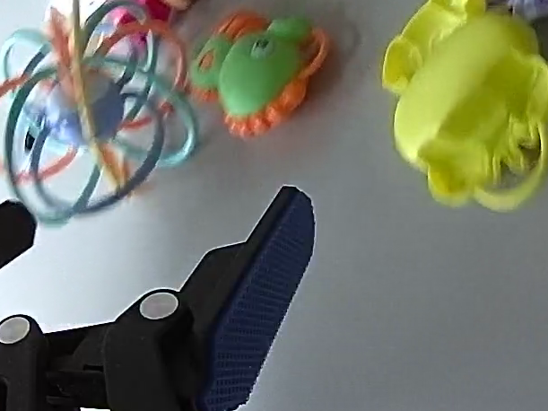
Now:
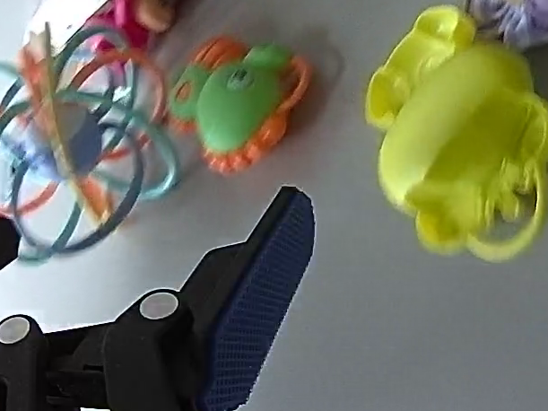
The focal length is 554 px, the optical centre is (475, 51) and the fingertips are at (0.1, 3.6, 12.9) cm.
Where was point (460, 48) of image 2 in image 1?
[472, 17]
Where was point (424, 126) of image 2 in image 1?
[436, 88]
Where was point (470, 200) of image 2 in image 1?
[478, 157]
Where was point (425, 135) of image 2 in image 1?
[437, 96]
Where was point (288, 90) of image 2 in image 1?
[308, 59]
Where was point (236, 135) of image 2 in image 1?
[257, 100]
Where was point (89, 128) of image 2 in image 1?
[112, 95]
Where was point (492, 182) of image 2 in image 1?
[500, 139]
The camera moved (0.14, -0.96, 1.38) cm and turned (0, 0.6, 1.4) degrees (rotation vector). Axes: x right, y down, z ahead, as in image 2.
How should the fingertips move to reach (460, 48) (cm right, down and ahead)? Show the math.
Same point in image 1: (472, 17)
Lens distortion: small
Without the rotation = (472, 17) rotated by (0, -0.6, -1.4) degrees = (465, 17)
Parallax in y = 17 - 48 = -31 px
Pixels from centre = 17 - 51 = -34 px
Depth = (focal length · move down - pixels from centre · move ahead) / parallax = (554 · (-0.96) - (-34) · 1.38) / (-31) = (-531.84 - (-46.92)) / (-31) = -484.92 / (-31) = 15.6 cm
Right of the camera = (x - centre x) · depth / focal length = (460 - 475) · 15.6 / 554 = -0.4 cm
Down from the camera = (y - centre y) · depth / focal length = (48 - 51) · 15.6 / 554 = -0.1 cm
Offset = (right, down, depth) - fingertips = (-0.4, -0.1, 15.6) - (0.1, 3.6, 12.9) = (-0.5, -3.7, 2.7) cm
Between the fingers? no
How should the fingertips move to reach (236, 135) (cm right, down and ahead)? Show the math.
Same point in image 1: (257, 100)
Lens distortion: too large to triangulate
Depth ≈ 18.3 cm
Right of the camera ≈ -8.5 cm
Down from the camera ≈ 3.0 cm
Offset = (right, down, depth) - fingertips = (-8.5, 3.0, 18.3) - (0.1, 3.6, 12.9) = (-8.6, -0.6, 5.4) cm
Between the fingers? no
